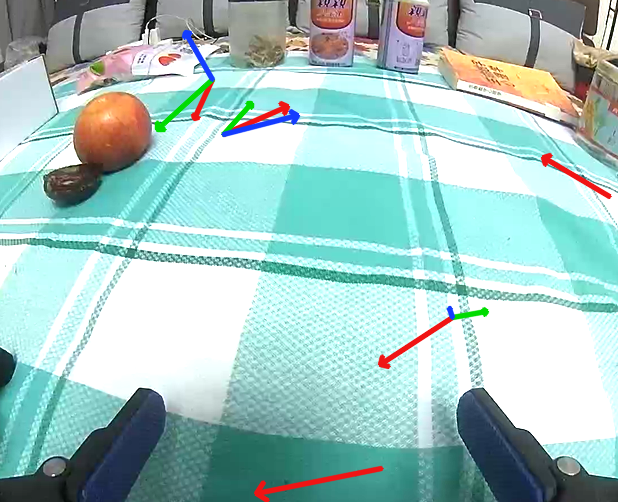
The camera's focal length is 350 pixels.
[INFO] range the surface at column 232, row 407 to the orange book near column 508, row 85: 514 mm.
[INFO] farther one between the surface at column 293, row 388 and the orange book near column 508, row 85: The orange book near column 508, row 85.
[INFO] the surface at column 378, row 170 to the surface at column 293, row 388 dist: 167 mm.
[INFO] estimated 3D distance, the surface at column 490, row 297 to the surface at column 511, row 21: 1322 mm.
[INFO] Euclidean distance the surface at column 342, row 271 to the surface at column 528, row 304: 100 mm.
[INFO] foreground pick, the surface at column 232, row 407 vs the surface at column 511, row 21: The surface at column 232, row 407.
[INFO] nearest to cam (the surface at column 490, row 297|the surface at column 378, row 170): The surface at column 490, row 297.
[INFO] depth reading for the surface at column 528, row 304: 154 mm.
